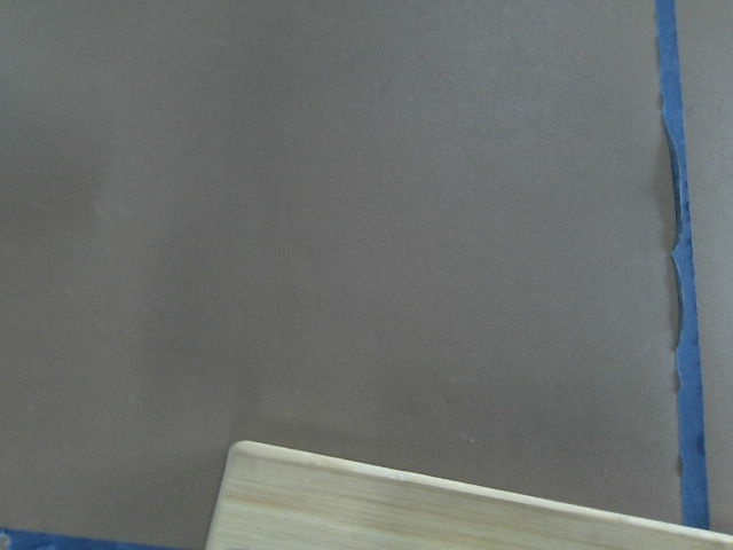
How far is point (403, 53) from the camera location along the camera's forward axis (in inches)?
10.55

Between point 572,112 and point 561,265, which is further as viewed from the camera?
point 572,112

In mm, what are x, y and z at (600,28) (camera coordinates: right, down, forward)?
(118, -124, 268)

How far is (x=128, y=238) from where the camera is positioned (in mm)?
245

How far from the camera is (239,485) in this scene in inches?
7.74

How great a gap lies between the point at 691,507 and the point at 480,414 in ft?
0.29

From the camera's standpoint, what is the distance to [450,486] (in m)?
0.20

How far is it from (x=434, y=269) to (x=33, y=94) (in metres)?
0.22

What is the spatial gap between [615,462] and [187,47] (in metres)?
0.28

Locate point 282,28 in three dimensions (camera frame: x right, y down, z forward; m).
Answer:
(-0.044, -0.127, 0.274)

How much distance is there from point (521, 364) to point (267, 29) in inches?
8.22

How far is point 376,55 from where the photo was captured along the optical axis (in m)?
0.27

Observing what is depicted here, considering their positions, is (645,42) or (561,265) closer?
(561,265)

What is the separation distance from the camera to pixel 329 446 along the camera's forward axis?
217 mm

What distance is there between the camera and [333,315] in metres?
0.23

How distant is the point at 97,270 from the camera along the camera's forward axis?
242mm

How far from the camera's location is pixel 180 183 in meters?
0.25

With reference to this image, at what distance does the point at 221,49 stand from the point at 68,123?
85 mm

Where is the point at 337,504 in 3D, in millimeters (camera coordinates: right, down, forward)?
(-11, 85, 193)

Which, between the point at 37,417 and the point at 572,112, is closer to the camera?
the point at 37,417

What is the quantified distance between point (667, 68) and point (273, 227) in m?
0.21
